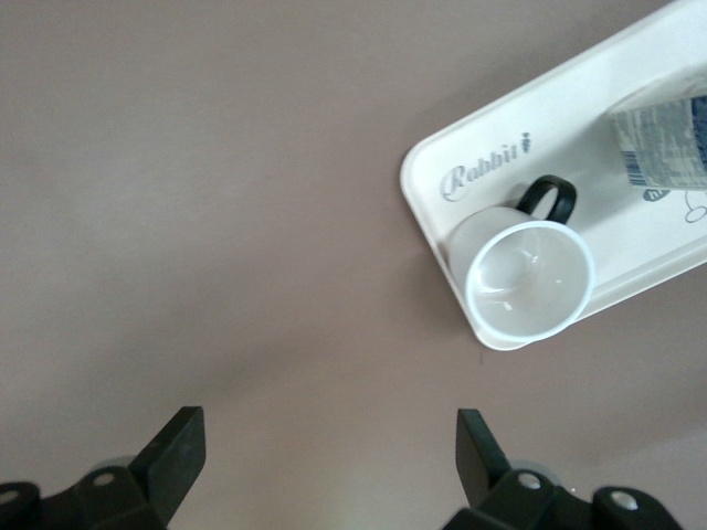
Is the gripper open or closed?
The gripper is open.
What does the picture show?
A robot gripper's two black fingers are over a plain surface, with a white tray holding a white mug and a printed white and blue carton-like item at the upper right.
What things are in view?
A white tray, a white mug with a black handle, a printed white and blue carton-like item, and two black gripper fingers.
Could you check which is nearer to the camera, the tray at (425, 166) or the point at (663, 137)?
The point at (663, 137).
